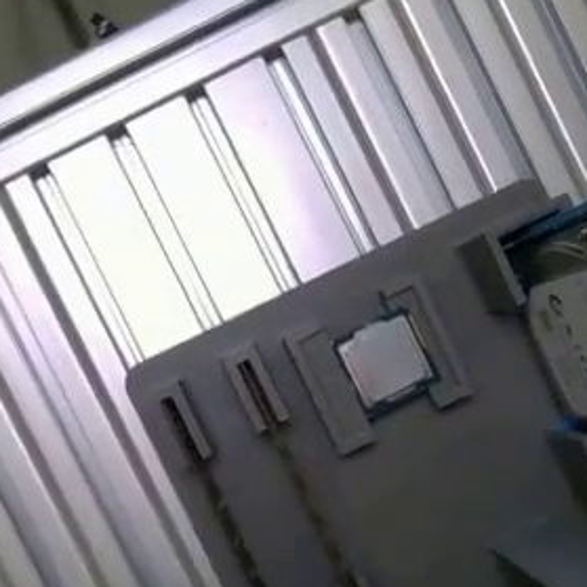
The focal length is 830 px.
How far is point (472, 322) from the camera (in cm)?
36.7
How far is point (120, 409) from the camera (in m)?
0.377
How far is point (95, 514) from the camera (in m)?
0.379
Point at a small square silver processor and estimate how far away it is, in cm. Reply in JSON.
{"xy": [383, 354], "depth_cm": 35.7}
